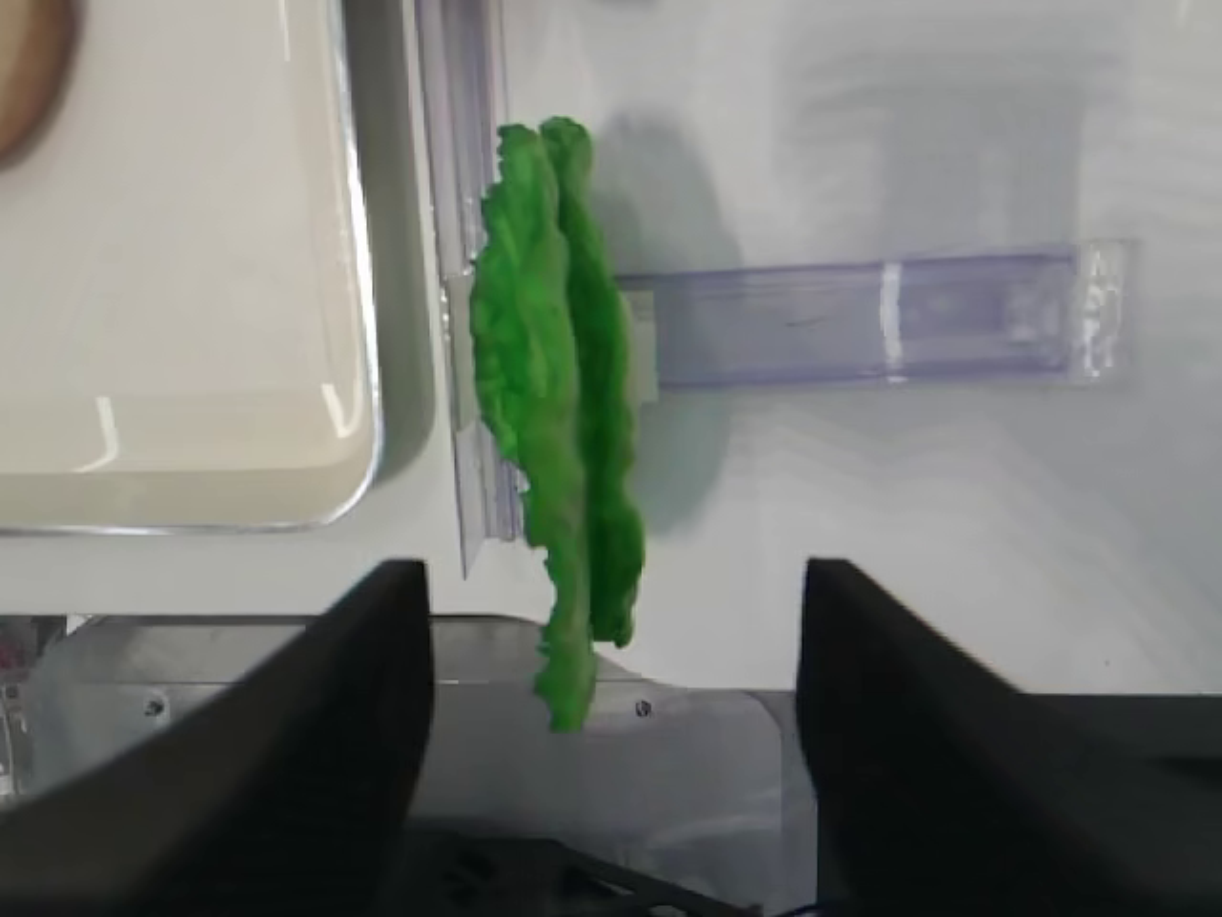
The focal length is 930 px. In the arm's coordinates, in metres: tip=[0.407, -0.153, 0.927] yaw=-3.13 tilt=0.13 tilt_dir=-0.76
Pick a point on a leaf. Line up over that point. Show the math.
Leaf: pixel (560, 404)
Spot straight below the gripper: (636, 497)
Offset right in the image ≈ -0.011 m
Offset up in the image ≈ 0.022 m
Image right, in the arm's axes = (cos(yaw), sin(yaw)) = (cos(-3.13), sin(-3.13)) = (-1.000, -0.012)
Image up, in the arm's axes = (-sin(yaw), cos(yaw)) = (0.012, -1.000)
Move = offset right * image right + offset up * image up = -0.011 * (-1.000, -0.012) + 0.022 * (0.012, -1.000) = (0.011, -0.022) m
New position = tip + move = (0.407, -0.153) + (0.011, -0.022) = (0.418, -0.175) m
Distance to move = sqrt(0.011^2 + (-0.022)^2) = 0.025 m
Lined up to begin with (within 0.02 m)? 0.025 >= 0.02, so no
